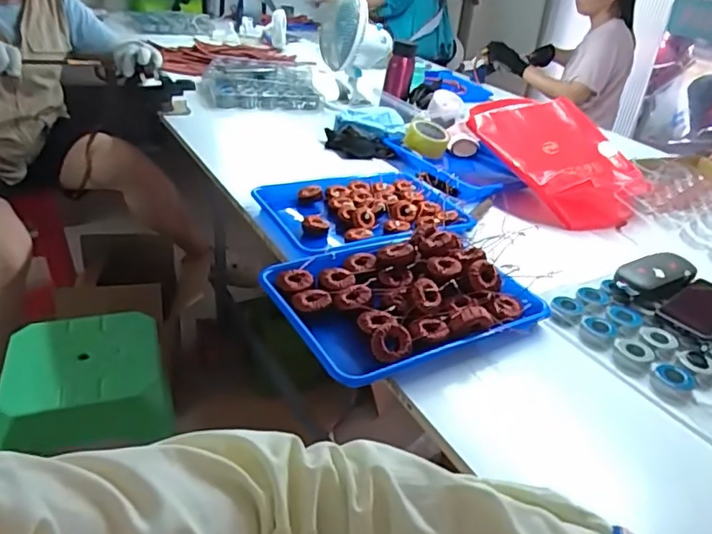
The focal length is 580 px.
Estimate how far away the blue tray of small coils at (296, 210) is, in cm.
102.0
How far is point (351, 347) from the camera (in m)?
0.743
